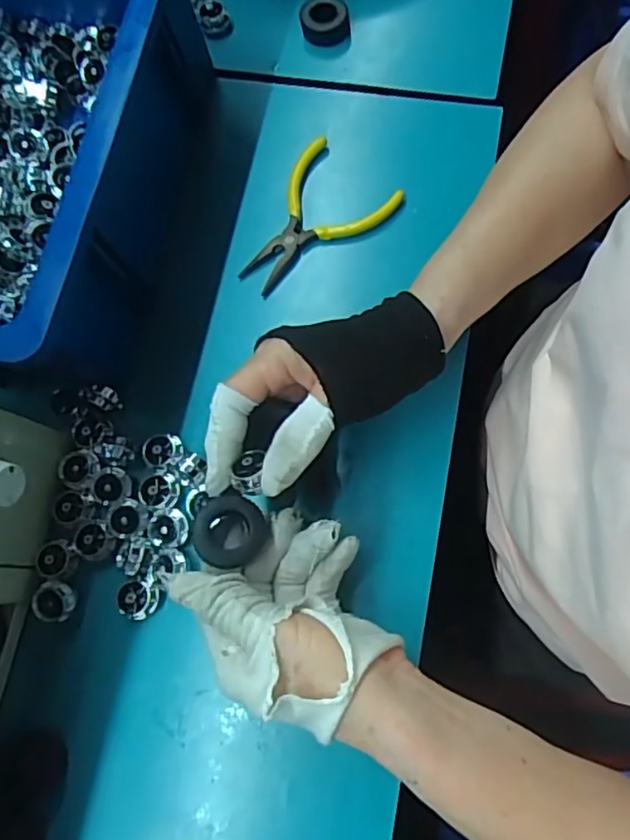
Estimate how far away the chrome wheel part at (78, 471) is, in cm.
37.4
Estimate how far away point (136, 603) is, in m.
0.347
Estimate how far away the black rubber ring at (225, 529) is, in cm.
32.1
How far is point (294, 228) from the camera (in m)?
0.410
